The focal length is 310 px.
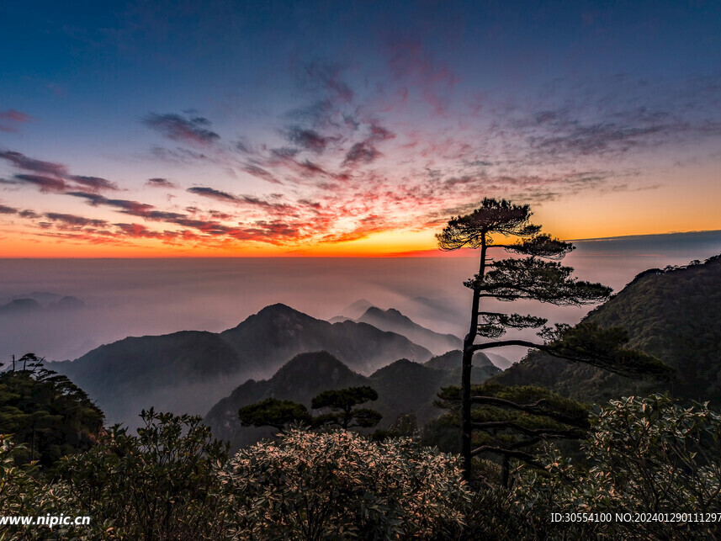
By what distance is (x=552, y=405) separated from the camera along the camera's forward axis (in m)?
12.9

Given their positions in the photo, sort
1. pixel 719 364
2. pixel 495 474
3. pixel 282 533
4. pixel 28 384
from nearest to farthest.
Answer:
pixel 282 533, pixel 495 474, pixel 28 384, pixel 719 364

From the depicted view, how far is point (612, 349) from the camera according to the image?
37.5ft

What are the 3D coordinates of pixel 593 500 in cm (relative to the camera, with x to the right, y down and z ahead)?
(471, 470, 668)

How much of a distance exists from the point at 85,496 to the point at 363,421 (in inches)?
629

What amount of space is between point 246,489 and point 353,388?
15872 millimetres

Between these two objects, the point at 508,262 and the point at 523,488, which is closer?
the point at 523,488

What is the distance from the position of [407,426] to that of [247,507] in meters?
55.2

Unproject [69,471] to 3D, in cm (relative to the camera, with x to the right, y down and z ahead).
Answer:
(-720, 495, 724)

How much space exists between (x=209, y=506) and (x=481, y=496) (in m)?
7.34

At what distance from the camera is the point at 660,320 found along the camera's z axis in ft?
215

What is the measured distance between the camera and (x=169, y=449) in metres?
7.48

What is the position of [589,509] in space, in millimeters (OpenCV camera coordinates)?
(4574, 4834, 6594)

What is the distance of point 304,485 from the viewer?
602cm

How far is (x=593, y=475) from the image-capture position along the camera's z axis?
782cm

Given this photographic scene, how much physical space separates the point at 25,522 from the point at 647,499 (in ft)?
35.7

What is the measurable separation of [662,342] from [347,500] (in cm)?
7889

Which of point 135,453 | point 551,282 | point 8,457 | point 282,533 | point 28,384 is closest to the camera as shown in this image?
point 8,457

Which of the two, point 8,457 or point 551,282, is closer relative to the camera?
point 8,457

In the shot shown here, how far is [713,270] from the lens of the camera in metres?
78.9

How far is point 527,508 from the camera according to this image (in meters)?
7.62

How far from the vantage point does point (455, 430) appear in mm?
55224

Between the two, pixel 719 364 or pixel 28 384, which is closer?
pixel 28 384
